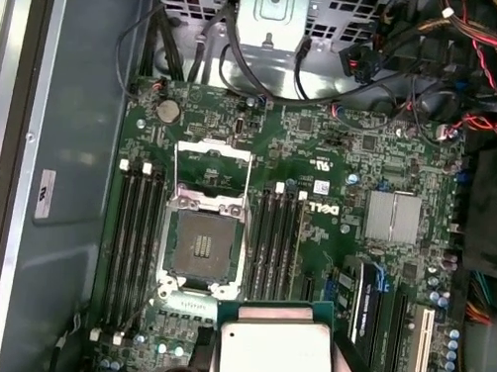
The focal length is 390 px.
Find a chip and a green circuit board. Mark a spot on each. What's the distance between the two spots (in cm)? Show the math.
Chip: at (202, 252), depth ≈ 34.5 cm
Green circuit board: at (341, 167), depth ≈ 34.9 cm
Offset in the image plane ≈ 14.4 cm
Depth offset = 34.9 - 34.5 = 0.4 cm
Straight-line distance = sqrt(offset in the image plane^2 + depth offset^2) = sqrt(14.4^2 + 0.4^2) = 14.4 cm
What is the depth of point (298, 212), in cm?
34.3
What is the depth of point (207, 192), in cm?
35.1
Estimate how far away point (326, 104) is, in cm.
35.1
